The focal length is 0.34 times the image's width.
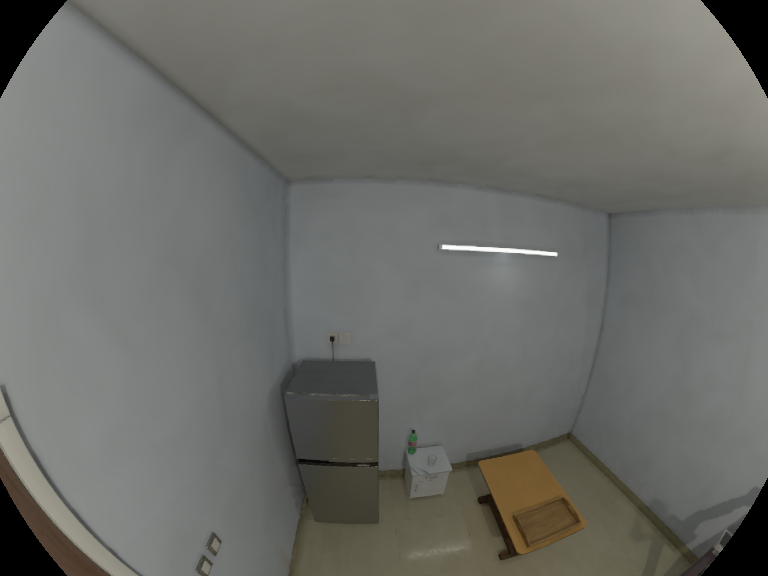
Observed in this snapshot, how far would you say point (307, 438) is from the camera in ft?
4.382

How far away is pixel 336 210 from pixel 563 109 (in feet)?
5.030

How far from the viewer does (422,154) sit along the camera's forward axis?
4.134 ft

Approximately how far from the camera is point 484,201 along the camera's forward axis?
6.040 ft

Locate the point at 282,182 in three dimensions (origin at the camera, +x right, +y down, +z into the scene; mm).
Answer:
(-721, -749, 1631)

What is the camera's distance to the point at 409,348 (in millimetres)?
1965

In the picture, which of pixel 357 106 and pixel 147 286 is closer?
pixel 147 286

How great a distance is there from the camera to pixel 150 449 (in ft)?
1.286

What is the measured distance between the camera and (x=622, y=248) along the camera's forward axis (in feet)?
5.881

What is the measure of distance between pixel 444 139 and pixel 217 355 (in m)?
1.363

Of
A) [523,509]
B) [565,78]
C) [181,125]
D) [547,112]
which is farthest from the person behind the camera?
[523,509]

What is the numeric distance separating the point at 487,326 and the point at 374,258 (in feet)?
3.508

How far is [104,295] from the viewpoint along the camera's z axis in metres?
0.333

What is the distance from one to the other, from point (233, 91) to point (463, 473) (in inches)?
129.22

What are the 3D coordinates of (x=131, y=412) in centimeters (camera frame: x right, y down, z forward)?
(-63.2, 31.1, 36.6)

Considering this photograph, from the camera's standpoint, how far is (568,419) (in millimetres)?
2270

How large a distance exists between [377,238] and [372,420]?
121.4cm

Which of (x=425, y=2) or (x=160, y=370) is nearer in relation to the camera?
(x=425, y=2)

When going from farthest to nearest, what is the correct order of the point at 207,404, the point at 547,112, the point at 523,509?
1. the point at 523,509
2. the point at 207,404
3. the point at 547,112

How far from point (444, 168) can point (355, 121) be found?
30.36 inches

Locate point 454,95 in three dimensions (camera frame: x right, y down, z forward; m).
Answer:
(0.234, -0.638, 0.667)

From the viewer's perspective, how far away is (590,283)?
79.69 inches

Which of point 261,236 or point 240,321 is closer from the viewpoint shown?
point 240,321
